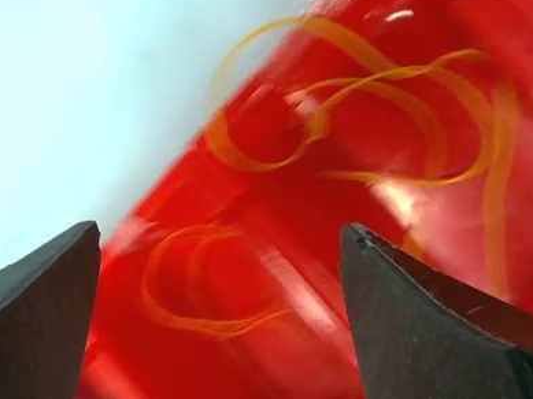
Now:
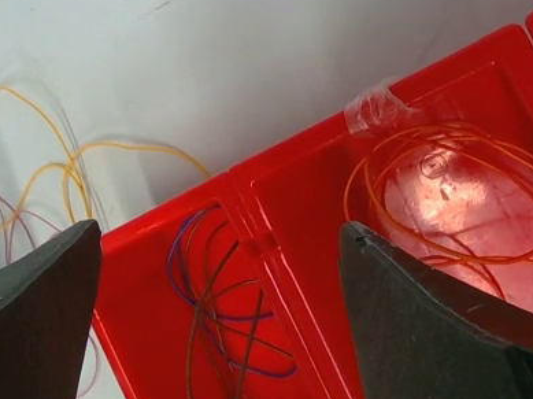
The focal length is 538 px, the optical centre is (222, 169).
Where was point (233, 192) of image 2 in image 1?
hidden
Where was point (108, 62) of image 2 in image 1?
[1, 218]
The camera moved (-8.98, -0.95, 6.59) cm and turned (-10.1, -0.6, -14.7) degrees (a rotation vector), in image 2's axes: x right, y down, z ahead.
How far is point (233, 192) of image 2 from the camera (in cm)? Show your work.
In image 1: hidden, so can't triangulate
Depth ≈ 22.9 cm
